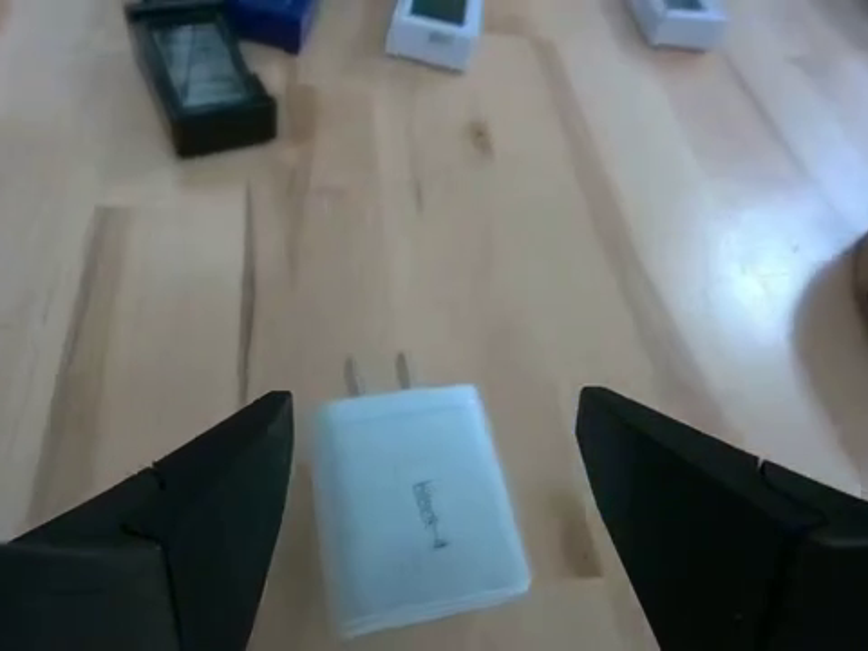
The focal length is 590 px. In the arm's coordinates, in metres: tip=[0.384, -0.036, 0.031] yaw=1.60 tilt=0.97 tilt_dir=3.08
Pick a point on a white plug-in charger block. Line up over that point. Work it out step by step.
White plug-in charger block: pixel (420, 507)
Going straight down, the gripper lands at: (433, 456)
Offset right in the picture ≈ -0.003 m
Offset up in the picture ≈ -0.011 m
Picture right, in the arm's axes = (cos(yaw), sin(yaw)) = (cos(1.60), sin(1.60)) = (-0.029, 1.000)
Picture up, in the arm's axes = (-sin(yaw), cos(yaw)) = (-1.000, -0.029)
Move = offset right · picture right + offset up · picture up = -0.003 · (-0.029, 1.000) + (-0.011) · (-1.000, -0.029) = (0.011, -0.003) m
Goal = tip + move = (0.384, -0.036) + (0.011, -0.003) = (0.395, -0.039) m
Length of the move = √(0.011² + (-0.003)²) = 0.011 m
Lined up to begin with (within 0.02 m)? 0.011 < 0.02, so yes
